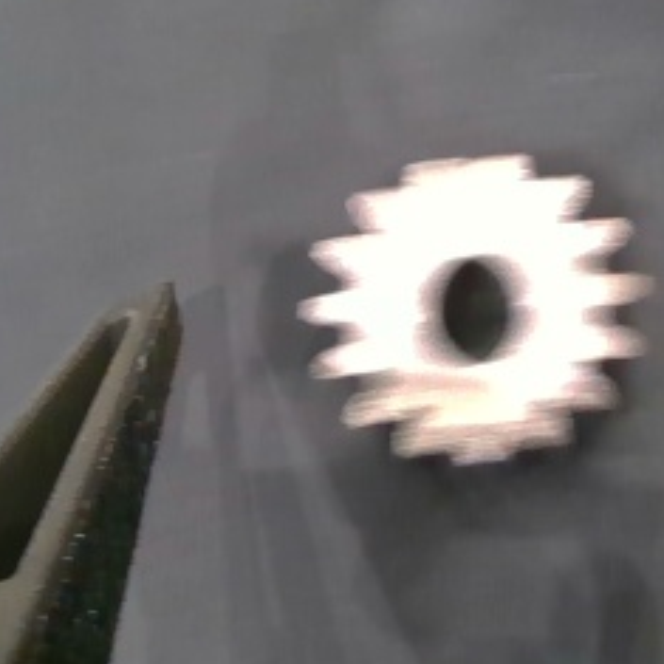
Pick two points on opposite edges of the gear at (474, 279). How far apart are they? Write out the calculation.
Physical span: about 4.7 cm
Endpoints: (474, 159), (474, 461)
Apparent span = 461 - 159 = 302 px
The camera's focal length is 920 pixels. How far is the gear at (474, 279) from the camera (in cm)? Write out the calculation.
Depth = focal length * physical span / apparent span = 920 * 4.7 / 302 = 14.3 cm
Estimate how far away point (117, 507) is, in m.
0.095
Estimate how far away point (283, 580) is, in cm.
15.6
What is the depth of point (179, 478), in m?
0.155
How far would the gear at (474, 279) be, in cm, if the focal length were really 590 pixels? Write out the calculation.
Depth = focal length * physical span / apparent span = 590 * 4.7 / 302 = 9.2 cm
